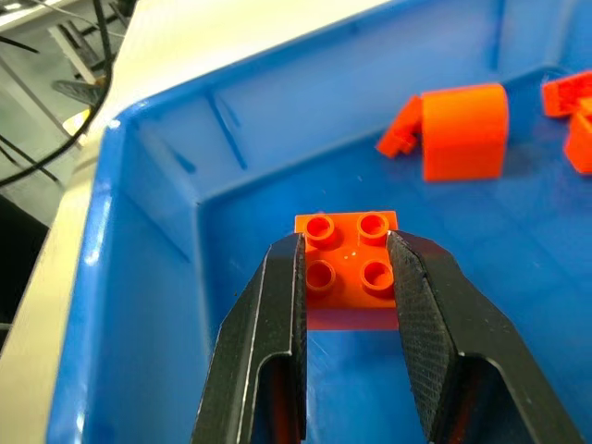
camera to pixel 218,285 distance pls
(in mm)
166 millimetres.
Of the two, pixel 271,210 and the square four-stud block at pixel 349,263, which is closest to the camera?
The square four-stud block at pixel 349,263.
Which sits further from the lens, pixel 321,387 or pixel 416,123?
Pixel 416,123.
Out of pixel 455,227 and pixel 83,312, which is closer in?
Pixel 83,312.
Estimate the real-world distance between the square four-stud block at pixel 349,263 and pixel 416,123. (in mm)
110 millimetres.
What's the distance from my viewpoint to pixel 436,186 (mm)?
172 millimetres.
